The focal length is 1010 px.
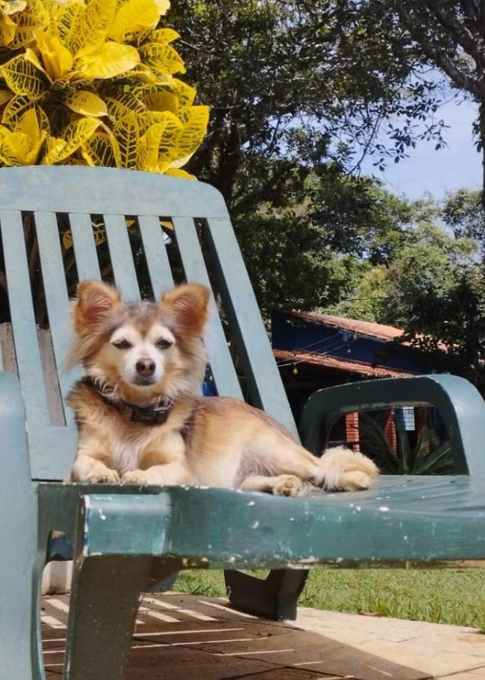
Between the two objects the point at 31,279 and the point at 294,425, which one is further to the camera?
the point at 31,279

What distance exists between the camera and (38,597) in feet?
5.74

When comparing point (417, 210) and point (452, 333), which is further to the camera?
point (417, 210)

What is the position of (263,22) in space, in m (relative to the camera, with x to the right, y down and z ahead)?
(0.26, -4.03, 12.87)

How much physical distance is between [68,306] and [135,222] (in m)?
1.16

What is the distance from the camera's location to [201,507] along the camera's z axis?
1.20 metres

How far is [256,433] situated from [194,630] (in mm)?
1099

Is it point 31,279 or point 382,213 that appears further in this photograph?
point 382,213

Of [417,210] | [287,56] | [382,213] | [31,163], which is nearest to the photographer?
[31,163]

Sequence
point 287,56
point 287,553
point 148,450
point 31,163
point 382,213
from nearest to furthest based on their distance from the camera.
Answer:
point 287,553 → point 148,450 → point 31,163 → point 287,56 → point 382,213

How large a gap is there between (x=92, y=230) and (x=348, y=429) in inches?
695

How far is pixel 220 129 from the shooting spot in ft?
39.3

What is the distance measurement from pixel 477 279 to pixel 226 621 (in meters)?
12.6

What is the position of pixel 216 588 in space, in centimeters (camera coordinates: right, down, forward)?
(-12, 110, 444)

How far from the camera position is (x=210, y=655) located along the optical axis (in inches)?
115

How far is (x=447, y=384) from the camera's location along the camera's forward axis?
244 centimetres

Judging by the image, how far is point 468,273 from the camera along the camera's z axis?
15.6 meters

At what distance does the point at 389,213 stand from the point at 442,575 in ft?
90.8

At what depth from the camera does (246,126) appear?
39.5ft

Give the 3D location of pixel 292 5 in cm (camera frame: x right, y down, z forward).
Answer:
(71, -479, 1457)

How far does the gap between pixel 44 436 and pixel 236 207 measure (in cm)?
1115

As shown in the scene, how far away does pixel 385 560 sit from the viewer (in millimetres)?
1279

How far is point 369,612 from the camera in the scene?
3712mm
